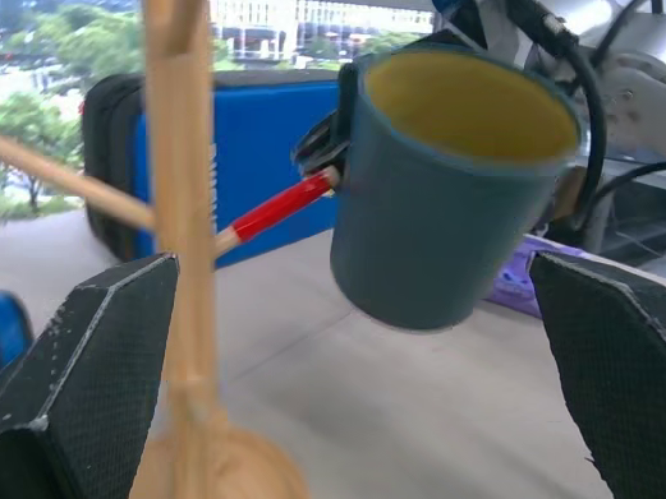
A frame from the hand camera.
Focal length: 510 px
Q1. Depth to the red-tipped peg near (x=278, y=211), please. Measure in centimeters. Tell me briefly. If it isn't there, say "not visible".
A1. Around 22.7cm.

